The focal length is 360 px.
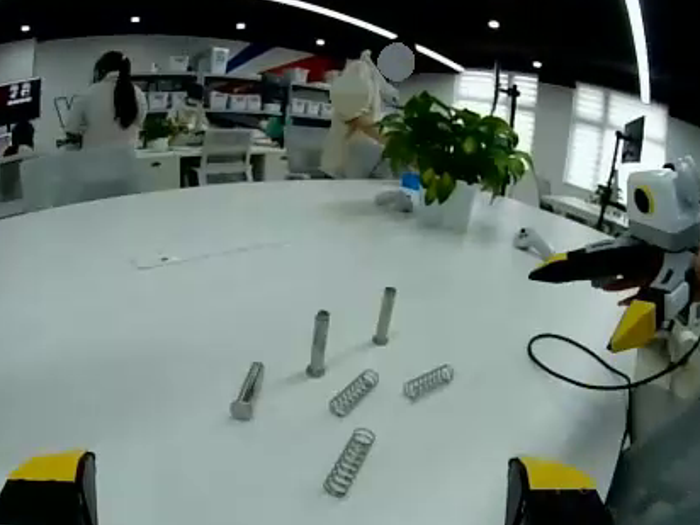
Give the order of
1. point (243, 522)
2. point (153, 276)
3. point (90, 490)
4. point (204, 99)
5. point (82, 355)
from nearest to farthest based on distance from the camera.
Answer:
point (90, 490), point (243, 522), point (82, 355), point (153, 276), point (204, 99)

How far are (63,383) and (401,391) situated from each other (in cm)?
29.2

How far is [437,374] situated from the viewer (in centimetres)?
29.7

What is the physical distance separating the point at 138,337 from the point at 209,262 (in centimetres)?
20.8

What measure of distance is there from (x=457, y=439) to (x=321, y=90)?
607.1cm

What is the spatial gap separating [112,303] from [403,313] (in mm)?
347

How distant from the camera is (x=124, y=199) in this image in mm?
862

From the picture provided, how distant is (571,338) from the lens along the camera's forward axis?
0.414 m

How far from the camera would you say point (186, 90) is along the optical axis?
15.319 ft

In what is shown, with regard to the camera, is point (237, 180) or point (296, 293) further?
point (237, 180)

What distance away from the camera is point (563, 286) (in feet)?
2.001

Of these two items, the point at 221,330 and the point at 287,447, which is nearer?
the point at 287,447

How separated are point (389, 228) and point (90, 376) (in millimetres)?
662

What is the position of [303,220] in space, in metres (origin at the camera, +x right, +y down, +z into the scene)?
(-0.101, -0.093, 0.778)

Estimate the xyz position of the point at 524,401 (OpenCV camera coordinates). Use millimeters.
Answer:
(165, 123, 286)

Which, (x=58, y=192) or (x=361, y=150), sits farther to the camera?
(x=361, y=150)

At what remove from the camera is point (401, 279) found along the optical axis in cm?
52.4

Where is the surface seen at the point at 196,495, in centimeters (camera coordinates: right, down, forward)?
(-8.8, 13.6, 16.4)

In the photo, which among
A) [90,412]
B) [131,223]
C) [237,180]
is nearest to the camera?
[90,412]

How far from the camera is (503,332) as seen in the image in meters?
0.408

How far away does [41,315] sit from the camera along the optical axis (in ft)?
0.974

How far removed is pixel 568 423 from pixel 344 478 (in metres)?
0.215

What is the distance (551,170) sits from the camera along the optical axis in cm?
472.9
